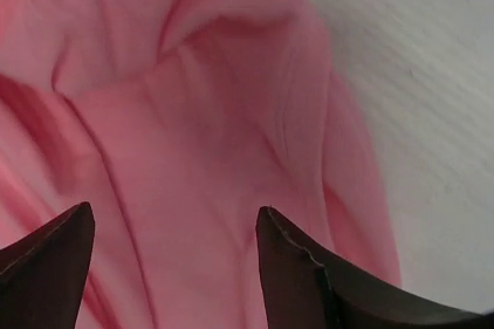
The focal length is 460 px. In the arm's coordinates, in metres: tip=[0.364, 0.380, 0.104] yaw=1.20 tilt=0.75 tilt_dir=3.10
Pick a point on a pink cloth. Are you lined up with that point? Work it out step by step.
Pink cloth: pixel (93, 41)
Going straight down, the gripper lands at: (223, 173)
Error right in the image ≈ -0.044 m
Error up in the image ≈ 0.058 m
Image right, in the arm's axes = (cos(yaw), sin(yaw)) = (cos(1.20), sin(1.20)) = (0.362, 0.932)
Image up, in the arm's axes = (-sin(yaw), cos(yaw)) = (-0.932, 0.362)
Move = error right * image right + error up * image up = -0.044 * (0.362, 0.932) + 0.058 * (-0.932, 0.362) = (-0.070, -0.020) m
Goal = tip + move = (0.364, 0.380) + (-0.070, -0.020) = (0.294, 0.360) m
Distance to move = sqrt((-0.070)^2 + (-0.020)^2) = 0.073 m
Lined up (within 0.02 m)? 0.073 >= 0.02, so no
